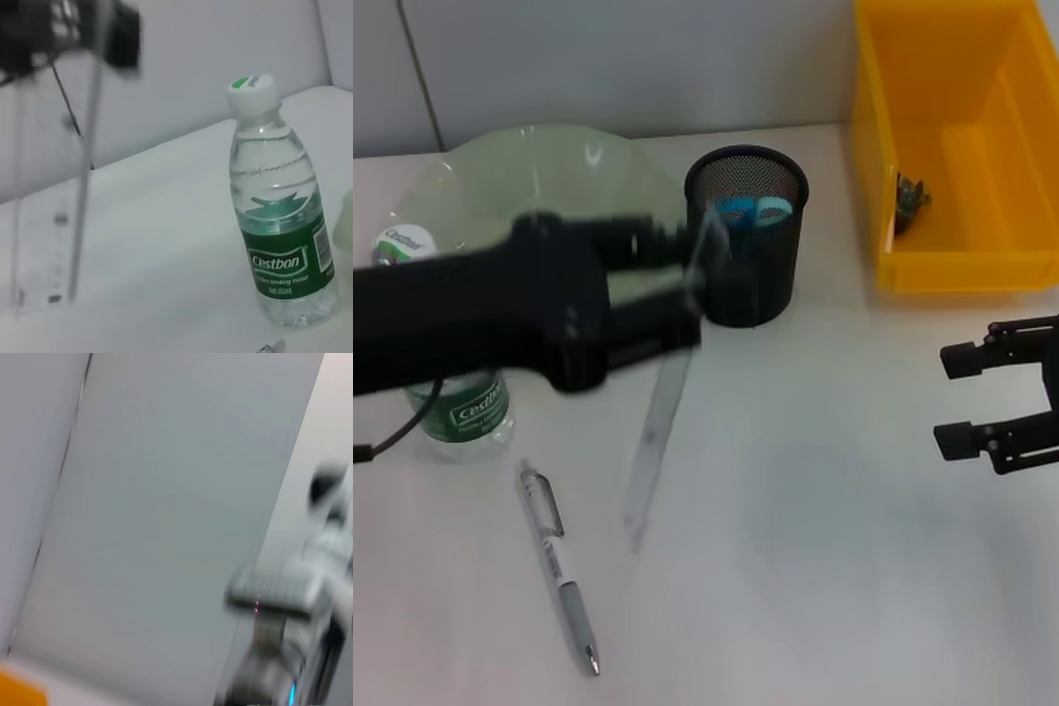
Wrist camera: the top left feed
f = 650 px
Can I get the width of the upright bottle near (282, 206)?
Approx. 5.9 cm.
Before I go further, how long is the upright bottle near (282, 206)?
Approx. 17.8 cm.
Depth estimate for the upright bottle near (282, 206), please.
Approx. 42.4 cm.
